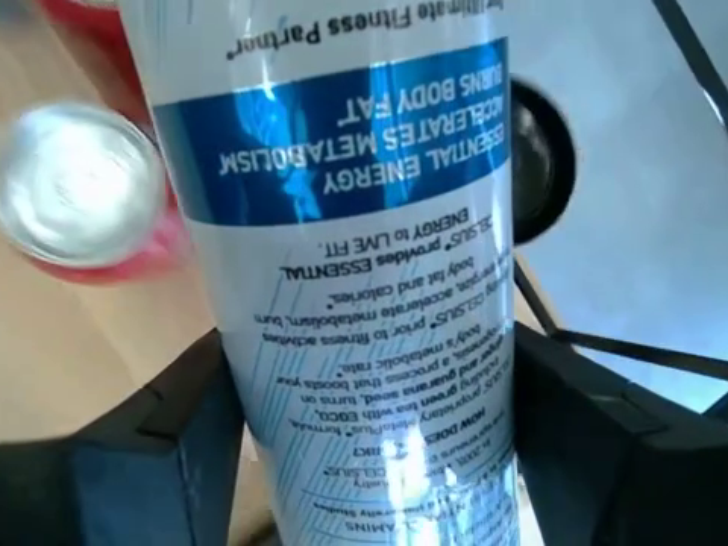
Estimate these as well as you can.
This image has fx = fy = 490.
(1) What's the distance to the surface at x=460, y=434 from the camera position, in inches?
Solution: 3.2 in
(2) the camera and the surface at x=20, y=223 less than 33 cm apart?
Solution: Yes
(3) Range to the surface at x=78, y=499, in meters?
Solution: 0.036 m
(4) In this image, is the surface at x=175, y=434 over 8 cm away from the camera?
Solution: No
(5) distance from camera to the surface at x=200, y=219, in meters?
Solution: 0.072 m
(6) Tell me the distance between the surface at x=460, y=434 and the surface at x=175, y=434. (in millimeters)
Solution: 45 mm
